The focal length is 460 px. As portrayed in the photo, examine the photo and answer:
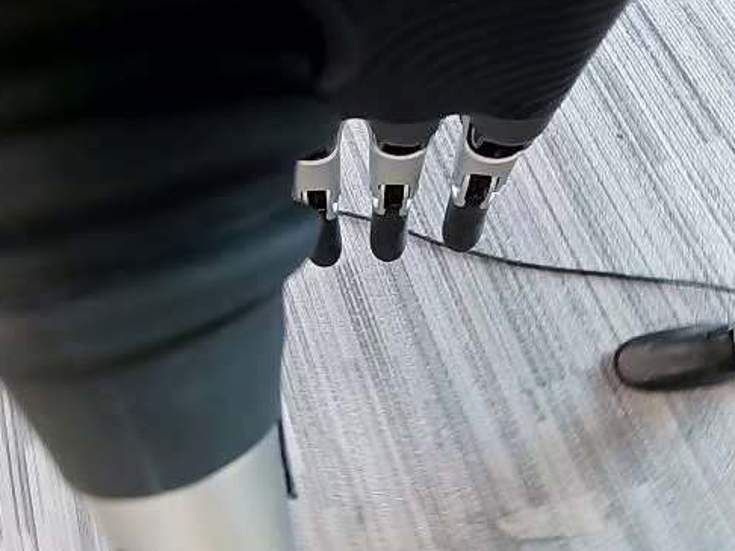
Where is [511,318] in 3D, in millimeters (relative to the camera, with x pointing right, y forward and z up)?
(178, 566, -54)

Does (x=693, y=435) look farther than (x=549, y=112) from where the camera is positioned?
Yes

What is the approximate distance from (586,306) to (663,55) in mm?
325

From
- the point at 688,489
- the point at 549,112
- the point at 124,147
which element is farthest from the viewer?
the point at 688,489

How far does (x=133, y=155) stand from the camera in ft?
0.141

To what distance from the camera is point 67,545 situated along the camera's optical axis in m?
0.722

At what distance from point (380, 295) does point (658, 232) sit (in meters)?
0.338

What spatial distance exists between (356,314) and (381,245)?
43.5 centimetres

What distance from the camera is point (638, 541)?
493 millimetres

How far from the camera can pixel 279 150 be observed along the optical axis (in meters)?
0.054

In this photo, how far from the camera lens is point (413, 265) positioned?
61.0cm

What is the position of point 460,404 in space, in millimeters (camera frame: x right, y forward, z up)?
(116, 565, -161)

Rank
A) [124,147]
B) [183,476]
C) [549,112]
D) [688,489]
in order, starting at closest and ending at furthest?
[124,147], [183,476], [549,112], [688,489]

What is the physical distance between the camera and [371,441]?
0.590 metres

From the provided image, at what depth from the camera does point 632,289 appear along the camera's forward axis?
0.539m

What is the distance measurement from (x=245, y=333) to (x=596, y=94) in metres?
0.650

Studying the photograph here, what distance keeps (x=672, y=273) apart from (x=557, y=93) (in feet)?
1.745

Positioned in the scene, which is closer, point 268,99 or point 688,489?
point 268,99

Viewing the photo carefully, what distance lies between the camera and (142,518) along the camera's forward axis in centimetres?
6.4

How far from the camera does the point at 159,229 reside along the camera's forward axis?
51 mm

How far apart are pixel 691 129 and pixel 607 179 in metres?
0.108

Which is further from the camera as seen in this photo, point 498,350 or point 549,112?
point 498,350

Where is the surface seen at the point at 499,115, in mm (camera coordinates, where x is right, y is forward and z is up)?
(27, 94, 32)
